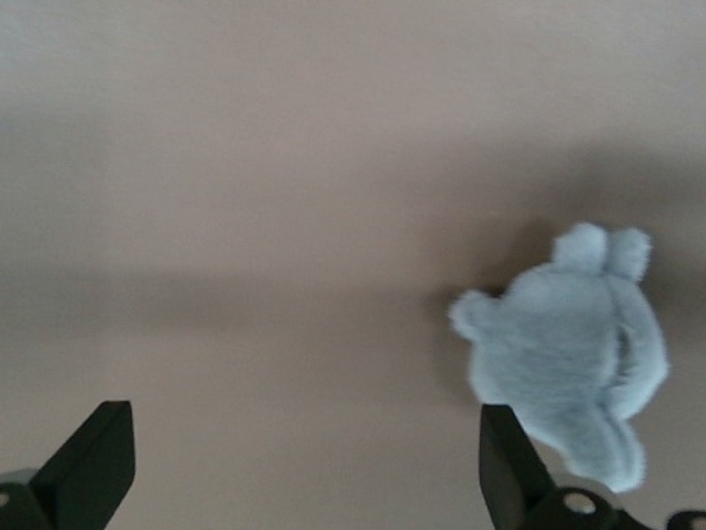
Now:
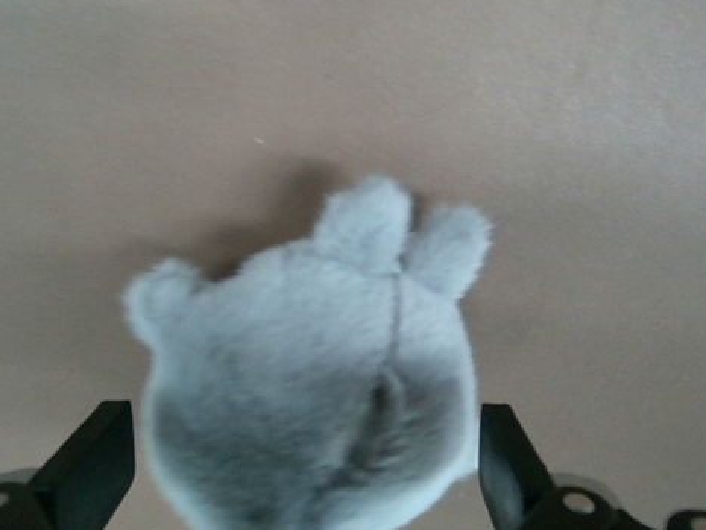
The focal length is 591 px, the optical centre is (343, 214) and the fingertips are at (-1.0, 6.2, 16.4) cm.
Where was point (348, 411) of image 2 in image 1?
[610, 347]
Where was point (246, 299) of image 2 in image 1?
[530, 302]
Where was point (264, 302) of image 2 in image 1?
[542, 301]
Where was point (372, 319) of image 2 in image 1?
[602, 299]
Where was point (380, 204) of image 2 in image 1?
[588, 237]
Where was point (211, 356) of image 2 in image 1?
[524, 334]
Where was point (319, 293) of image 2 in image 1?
[570, 291]
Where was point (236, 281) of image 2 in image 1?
[518, 294]
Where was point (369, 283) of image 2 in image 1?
[593, 280]
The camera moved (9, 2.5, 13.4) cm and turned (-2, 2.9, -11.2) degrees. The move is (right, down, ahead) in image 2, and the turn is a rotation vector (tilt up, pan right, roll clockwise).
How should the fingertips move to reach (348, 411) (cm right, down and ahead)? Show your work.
Match in image 1: (610, 347)
Lens distortion: small
With the camera's turn undone = (610, 347) rotated by (2, -2.9, 11.2) degrees = (545, 368)
Disparity in x = 545 - 348 = 197 px
Pixels from centre = 545 - 343 = 202 px
Depth = (focal length · move right - pixels from centre · move ahead) / disparity = (591 · 9 - 202 · 13.4) / 197 = (5319 - 2706.8) / 197 = 2612.2 / 197 = 13.3 cm
Right of the camera = (x - centre x) · depth / focal length = (348 - 343) · 13.3 / 591 = 0.1 cm
Down from the camera = (y - centre y) · depth / focal length = (411 - 214) · 13.3 / 591 = 4.4 cm
From the fingertips = (right, down, depth) - fingertips = (0.1, 4.4, 13.3) - (-1.0, 6.2, 16.4) = (1.1, -1.8, -3.1) cm
Between the fingers? no
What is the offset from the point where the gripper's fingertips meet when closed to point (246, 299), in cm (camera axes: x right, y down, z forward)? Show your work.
Match in image 1: (530, 302)
Lens distortion: small
With the camera's turn undone = (530, 302) rotated by (2, -2.9, 11.2) degrees = (479, 311)
Disparity in x = 479 - 246 = 233 px
Pixels from centre = 479 - 343 = 136 px
Depth = (focal length · move right - pixels from centre · move ahead) / disparity = (591 · 9 - 136 · 13.4) / 233 = (5319 - 1822.4) / 233 = 3496.6 / 233 = 15.0 cm
Right of the camera = (x - centre x) · depth / focal length = (246 - 343) · 15.0 / 591 = -2.5 cm
Down from the camera = (y - centre y) · depth / focal length = (299 - 214) · 15.0 / 591 = 2.2 cm
From the fingertips = (right, down, depth) - fingertips = (-2.5, 2.2, 15.0) - (-1.0, 6.2, 16.4) = (-1.5, -4.0, -1.4) cm
Between the fingers? no
